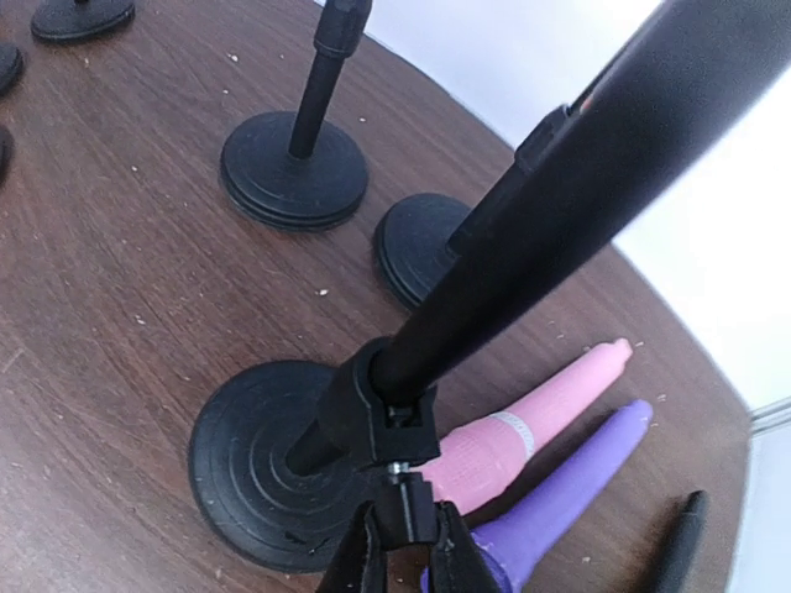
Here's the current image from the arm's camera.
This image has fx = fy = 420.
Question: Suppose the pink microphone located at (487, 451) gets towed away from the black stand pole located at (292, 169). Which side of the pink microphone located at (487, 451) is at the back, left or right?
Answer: left

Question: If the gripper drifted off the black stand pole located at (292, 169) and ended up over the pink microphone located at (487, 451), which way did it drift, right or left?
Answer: right

